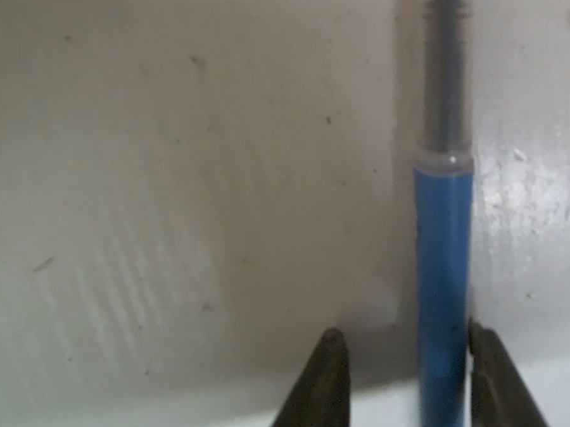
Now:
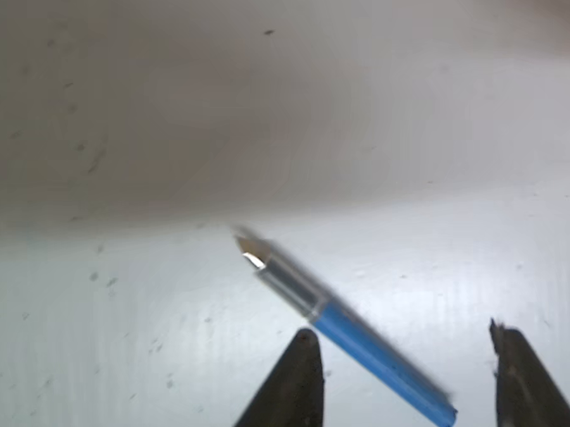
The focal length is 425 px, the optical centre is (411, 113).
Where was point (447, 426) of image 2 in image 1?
out of view
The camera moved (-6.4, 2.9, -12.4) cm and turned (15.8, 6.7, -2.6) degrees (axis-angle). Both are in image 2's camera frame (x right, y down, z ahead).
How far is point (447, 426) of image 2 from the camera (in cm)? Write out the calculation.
Same point in image 1: out of view, so can't triangulate
Depth by eye ≈ 19.4 cm
